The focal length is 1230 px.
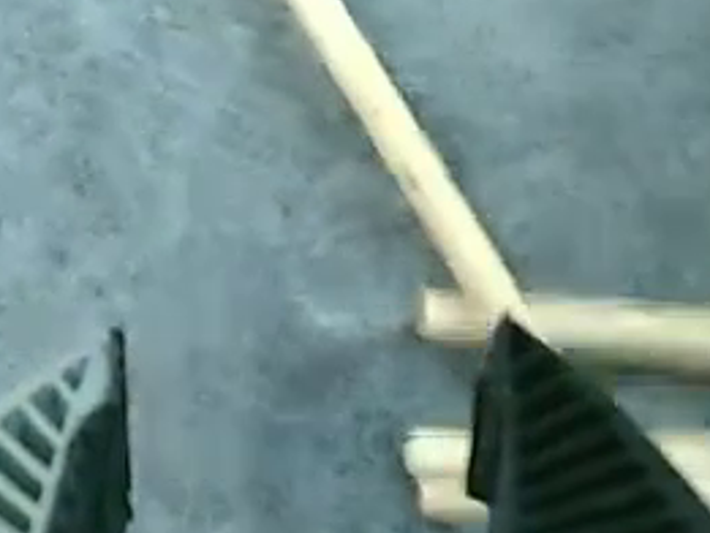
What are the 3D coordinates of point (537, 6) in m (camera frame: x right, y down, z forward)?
(0.023, -0.033, 0.159)

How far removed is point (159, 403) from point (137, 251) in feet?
0.066

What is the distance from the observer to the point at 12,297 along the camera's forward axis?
0.158m

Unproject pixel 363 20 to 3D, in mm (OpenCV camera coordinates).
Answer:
(1, -32, 157)

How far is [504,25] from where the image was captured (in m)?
0.159

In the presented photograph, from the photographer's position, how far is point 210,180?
0.518 feet

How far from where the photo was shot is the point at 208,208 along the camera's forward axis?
0.158 metres

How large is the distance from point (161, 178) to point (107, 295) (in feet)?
0.055

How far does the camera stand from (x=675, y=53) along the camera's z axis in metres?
0.161

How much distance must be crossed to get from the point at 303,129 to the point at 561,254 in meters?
0.038

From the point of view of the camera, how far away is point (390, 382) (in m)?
0.163

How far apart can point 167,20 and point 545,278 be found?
0.059m

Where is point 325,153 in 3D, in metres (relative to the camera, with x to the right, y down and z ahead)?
(-0.004, -0.015, 0.159)

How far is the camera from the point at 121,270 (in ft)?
0.519

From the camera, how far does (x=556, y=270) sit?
163mm

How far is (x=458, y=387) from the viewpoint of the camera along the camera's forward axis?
0.164 metres

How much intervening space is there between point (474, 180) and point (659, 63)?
0.092 feet
